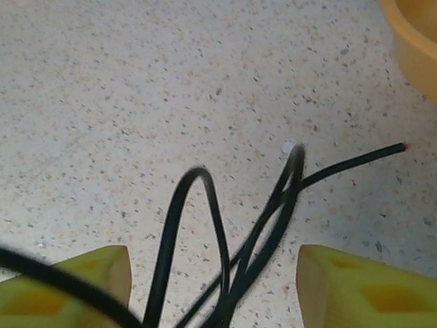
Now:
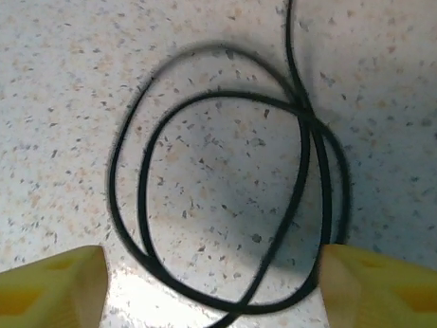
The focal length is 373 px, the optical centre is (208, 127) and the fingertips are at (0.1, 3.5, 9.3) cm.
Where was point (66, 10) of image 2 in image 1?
[232, 165]
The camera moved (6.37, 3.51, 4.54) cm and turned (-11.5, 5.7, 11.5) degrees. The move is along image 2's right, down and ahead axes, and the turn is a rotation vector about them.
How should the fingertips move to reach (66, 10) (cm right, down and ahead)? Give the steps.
Same point in image 1: (232, 165)
Lens distortion: small
Without the rotation = (232, 165) rotated by (11.5, -5.7, -11.5) degrees = (195, 89)
Parallax in x = 195 - 66 = 129 px
Pixels from centre = 195 - 208 = -13 px
Depth = (focal length * move right - pixels from centre * move ahead) / parallax = (373 * 6.37 - (-13) * 4.54) / 129 = (2376.01 - (-59.02)) / 129 = 2435.03 / 129 = 18.9 cm
Right of the camera = (x - centre x) * depth / focal length = (66 - 208) * 18.9 / 373 = -7.2 cm
Down from the camera = (y - centre y) * depth / focal length = (10 - 127) * 18.9 / 373 = -5.9 cm
From the fingertips = (right, down, depth) - fingertips = (-7.2, -5.9, 18.9) - (0.1, 3.5, 9.3) = (-7.3, -9.4, 9.6) cm
Between the fingers? no
